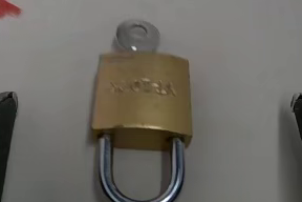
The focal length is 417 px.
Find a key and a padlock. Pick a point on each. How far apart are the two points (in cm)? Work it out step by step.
Key: at (136, 34), depth ≈ 11.7 cm
Padlock: at (140, 103), depth ≈ 9.4 cm
Difference in the image plane ≈ 1.8 cm
Depth difference = 11.7 − 9.4 = 2.3 cm
Distance = √(difference in the image plane² + depth difference²) = √(1.8² + 2.3²) = 2.9 cm
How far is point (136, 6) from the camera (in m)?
0.127
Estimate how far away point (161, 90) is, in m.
0.097
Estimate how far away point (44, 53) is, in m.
0.117
